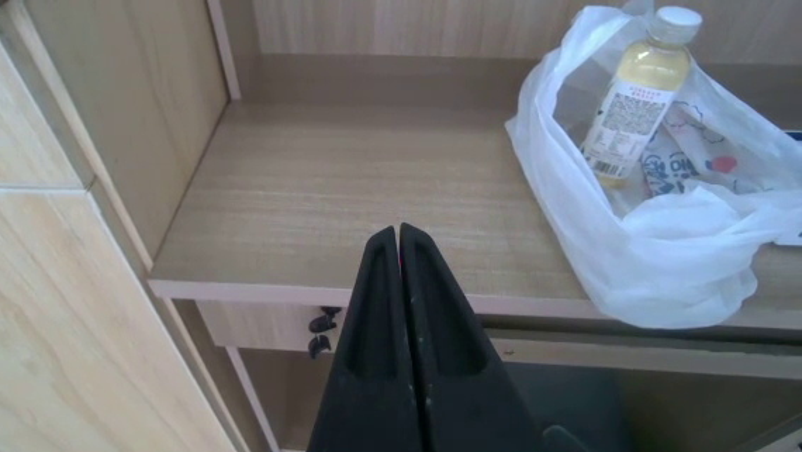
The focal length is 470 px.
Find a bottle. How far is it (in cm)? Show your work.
Pixel: (656, 62)
Edges: (613, 78), (667, 108)
Apparent size = sqrt((667 - 613)^2 + (108 - 78)^2) = 62 px
True size: about 5.8 cm
Distance = focal length * true size / apparent size = 470 * 5.8 / 62 = 44.0 cm
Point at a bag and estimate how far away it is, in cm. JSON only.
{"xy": [659, 248], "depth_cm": 34.4}
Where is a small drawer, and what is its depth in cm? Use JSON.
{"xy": [265, 325], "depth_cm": 50.1}
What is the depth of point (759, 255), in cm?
46.6
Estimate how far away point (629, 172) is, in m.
0.517
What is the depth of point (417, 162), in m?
0.548
